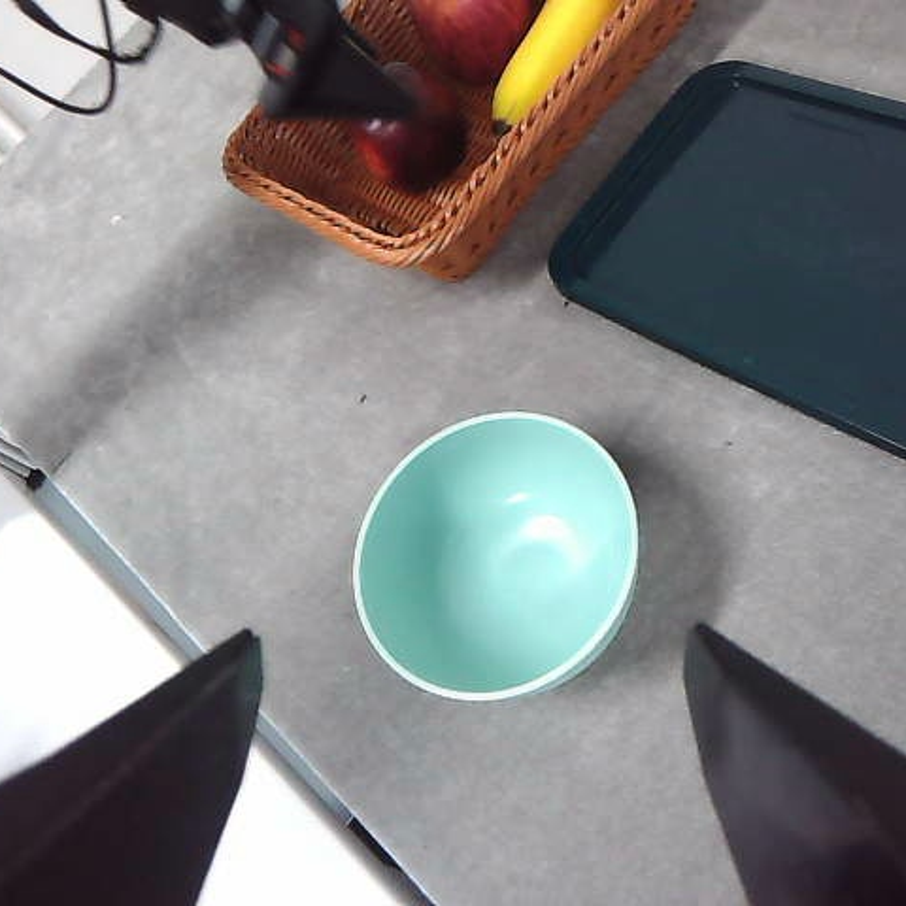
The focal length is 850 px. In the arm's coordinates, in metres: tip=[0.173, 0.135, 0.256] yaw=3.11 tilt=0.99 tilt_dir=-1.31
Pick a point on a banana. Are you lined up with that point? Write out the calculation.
Banana: pixel (525, 74)
Where the gripper would land if it went straight down: (726, 851)
Error right in the picture ≈ -0.038 m
Error up in the picture ≈ 0.368 m
Picture right, in the arm's axes = (cos(yaw), sin(yaw)) = (cos(3.11), sin(3.11)) = (-1.000, 0.032)
Picture up, in the arm's axes = (-sin(yaw), cos(yaw)) = (-0.032, -1.000)
Move = error right × picture right + error up × picture up = -0.038 × (-1.000, 0.032) + 0.368 × (-0.032, -1.000) = (0.026, -0.369) m
Target = tip + move = (0.173, 0.135) + (0.026, -0.369) = (0.199, -0.234) m
Distance to move = √(0.026² + (-0.369)²) = 0.370 m
Lined up (within 0.02 m)? 0.370 ≥ 0.02, so no
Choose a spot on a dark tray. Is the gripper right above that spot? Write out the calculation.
Dark tray: pixel (848, 250)
Where the gripper would land if it went straight down: (726, 851)
Error right in the picture ≈ 0.093 m
Error up in the picture ≈ 0.245 m
Picture right, in the arm's axes = (cos(yaw), sin(yaw)) = (cos(3.11), sin(3.11)) = (-1.000, 0.032)
Picture up, in the arm's axes = (-sin(yaw), cos(yaw)) = (-0.032, -1.000)
Move = error right × picture right + error up × picture up = 0.093 × (-1.000, 0.032) + 0.245 × (-0.032, -1.000) = (-0.101, -0.242) m
Target = tip + move = (0.173, 0.135) + (-0.101, -0.242) = (0.072, -0.107) m
Distance to move = √((-0.101)² + (-0.242)²) = 0.262 m
Lined up (within 0.02 m)? 0.262 ≥ 0.02, so no
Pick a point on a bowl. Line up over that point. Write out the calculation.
Bowl: pixel (497, 546)
Where the gripper would land if it went straight down: (726, 851)
Error right in the picture ≈ -0.082 m
Error up in the picture ≈ 0.128 m
Picture right, in the arm's axes = (cos(yaw), sin(yaw)) = (cos(3.11), sin(3.11)) = (-1.000, 0.032)
Picture up, in the arm's axes = (-sin(yaw), cos(yaw)) = (-0.032, -1.000)
Move = error right × picture right + error up × picture up = -0.082 × (-1.000, 0.032) + 0.128 × (-0.032, -1.000) = (0.078, -0.131) m
Target = tip + move = (0.173, 0.135) + (0.078, -0.131) = (0.251, 0.004) m
Distance to move = √(0.078² + (-0.131)²) = 0.152 m
Lined up before moving (within 0.02 m)? 0.152 ≥ 0.02, so no
